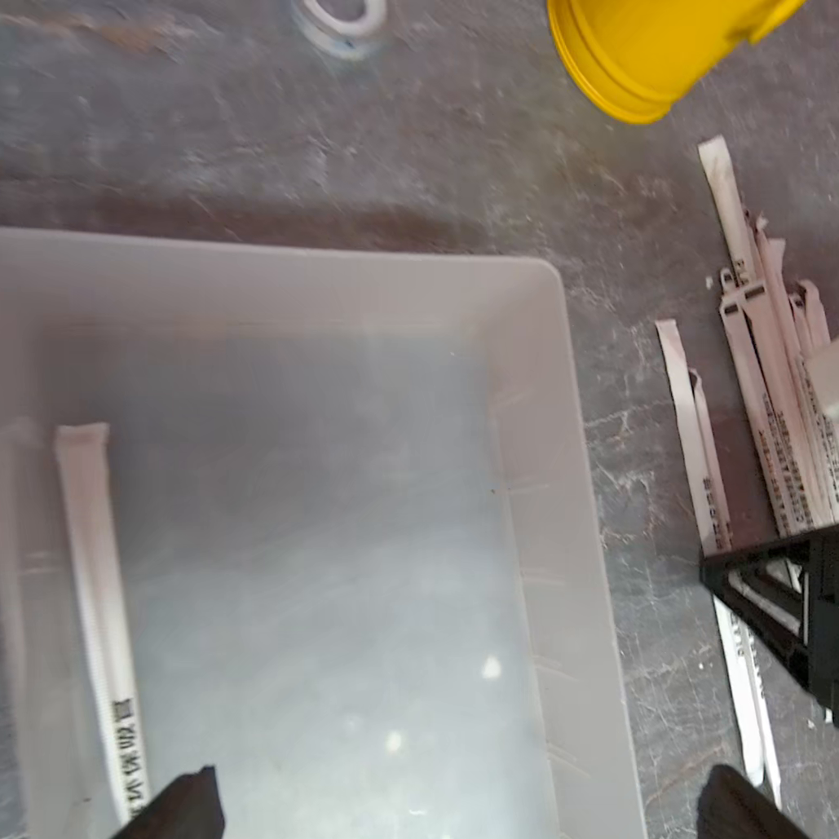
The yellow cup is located 316 millimeters from the end effector's fingertips.
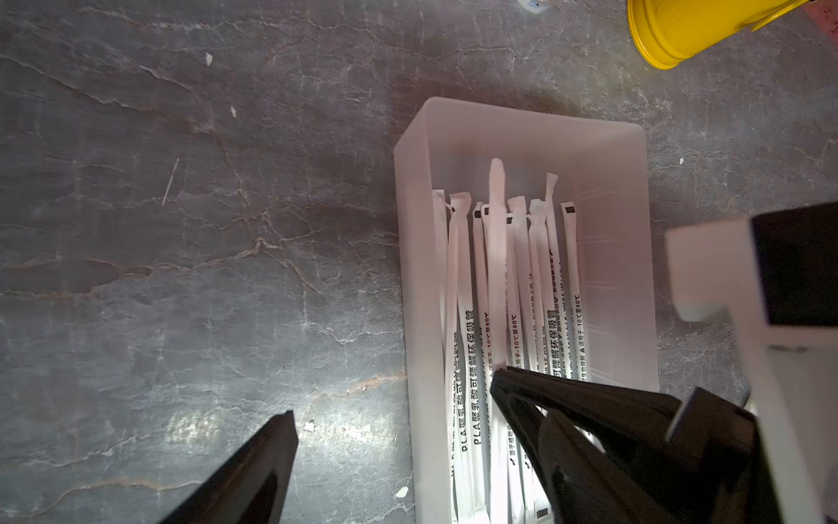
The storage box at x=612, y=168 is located 238 millimeters from the end effector's fingertips.
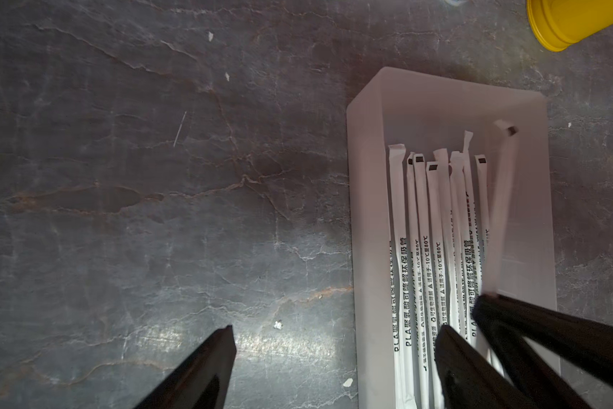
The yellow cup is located 409 millimeters from the end effector's fingertips.
